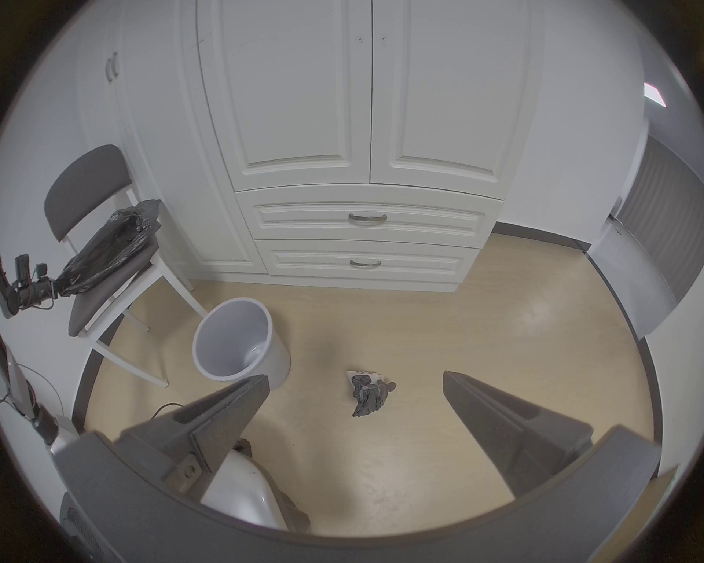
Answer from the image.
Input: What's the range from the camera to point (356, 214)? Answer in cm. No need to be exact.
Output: ~53cm
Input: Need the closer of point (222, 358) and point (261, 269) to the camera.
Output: Point (222, 358)
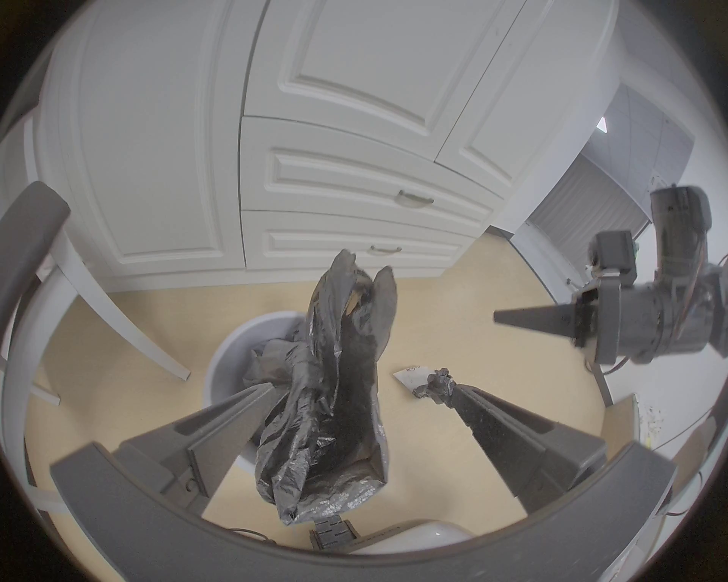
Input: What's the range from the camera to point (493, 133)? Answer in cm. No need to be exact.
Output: ~35cm
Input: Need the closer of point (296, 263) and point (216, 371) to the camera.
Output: Point (216, 371)
